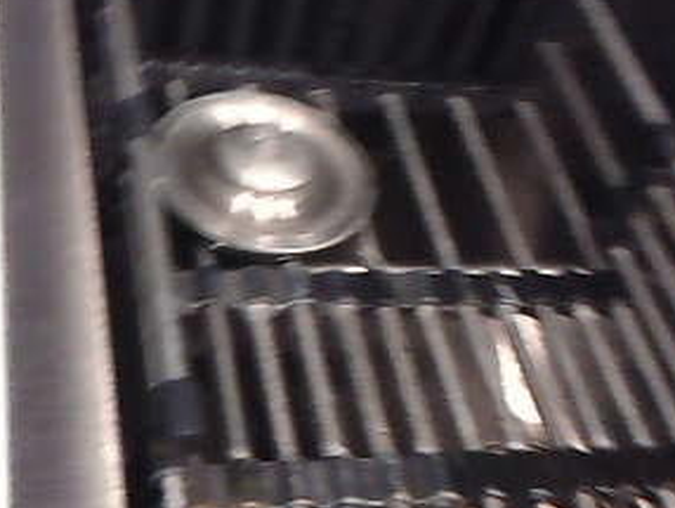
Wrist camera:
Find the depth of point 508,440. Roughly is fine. roughly 36 cm
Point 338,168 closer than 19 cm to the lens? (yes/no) no
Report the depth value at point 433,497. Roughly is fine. roughly 34 cm
